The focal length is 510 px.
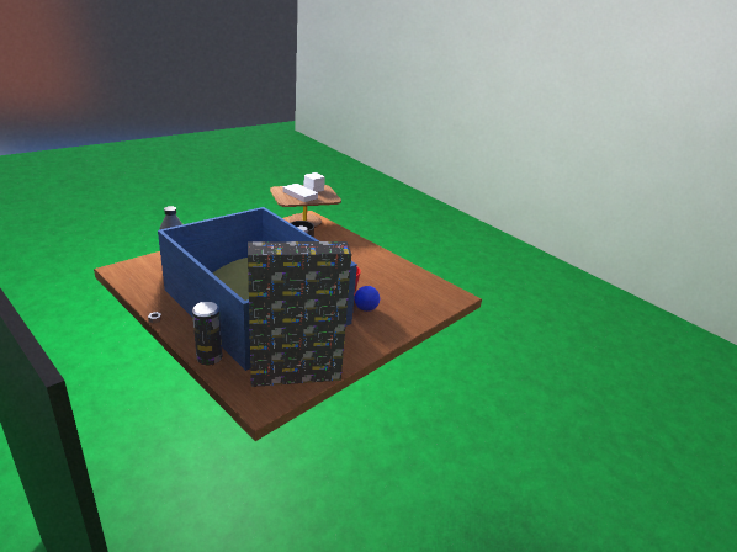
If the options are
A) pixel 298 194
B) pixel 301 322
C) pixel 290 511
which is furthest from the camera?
pixel 290 511

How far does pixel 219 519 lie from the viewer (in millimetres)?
1775

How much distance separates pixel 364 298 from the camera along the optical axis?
1300mm

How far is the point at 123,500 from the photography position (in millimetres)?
1805

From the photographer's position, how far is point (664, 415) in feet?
7.95

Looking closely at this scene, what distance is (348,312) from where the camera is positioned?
1.26 m

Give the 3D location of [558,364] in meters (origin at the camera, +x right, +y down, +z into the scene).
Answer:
(1.006, 0.466, 2.699)

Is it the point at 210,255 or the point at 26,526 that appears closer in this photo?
the point at 210,255

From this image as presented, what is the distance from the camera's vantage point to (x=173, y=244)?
1209mm

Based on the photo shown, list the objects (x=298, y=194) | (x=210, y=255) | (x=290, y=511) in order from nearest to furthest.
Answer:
(x=210, y=255) < (x=298, y=194) < (x=290, y=511)

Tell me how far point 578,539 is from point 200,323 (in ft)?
5.19

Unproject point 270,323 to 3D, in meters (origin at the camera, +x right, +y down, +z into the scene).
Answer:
(-0.189, 0.091, 0.990)

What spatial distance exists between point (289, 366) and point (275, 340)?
73 mm

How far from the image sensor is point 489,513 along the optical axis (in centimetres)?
188.5

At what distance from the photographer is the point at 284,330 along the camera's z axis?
100.5 centimetres

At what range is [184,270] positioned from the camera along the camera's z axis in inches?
47.34

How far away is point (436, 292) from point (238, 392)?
2.115 ft

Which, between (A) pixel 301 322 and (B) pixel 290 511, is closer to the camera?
(A) pixel 301 322

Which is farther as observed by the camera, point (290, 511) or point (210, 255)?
point (290, 511)

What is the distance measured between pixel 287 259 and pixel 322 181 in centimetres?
88.9

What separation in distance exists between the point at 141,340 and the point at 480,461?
1708mm

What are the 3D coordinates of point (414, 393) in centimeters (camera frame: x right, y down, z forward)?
(21.6, 55.2, 240.4)

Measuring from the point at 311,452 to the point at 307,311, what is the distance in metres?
1.24
